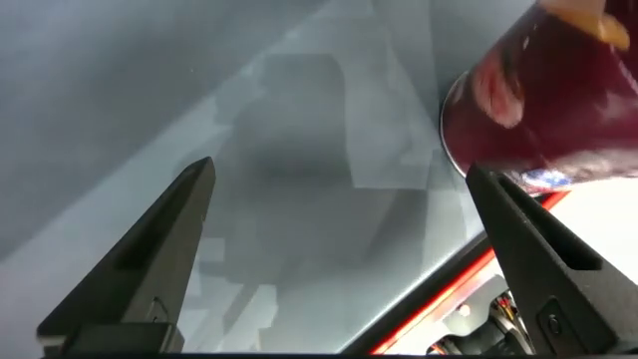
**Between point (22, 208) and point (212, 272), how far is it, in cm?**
Roughly 11.0 centimetres in a straight line.

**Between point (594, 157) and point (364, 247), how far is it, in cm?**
Roughly 9.3 centimetres in a straight line.

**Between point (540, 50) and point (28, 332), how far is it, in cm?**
Roughly 24.4 centimetres in a straight line.

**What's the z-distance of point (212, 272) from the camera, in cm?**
It's 16.0 centimetres away.

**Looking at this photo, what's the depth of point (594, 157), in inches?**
Its depth is about 3.4 inches.

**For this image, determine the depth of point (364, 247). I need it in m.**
Depth: 0.155 metres.

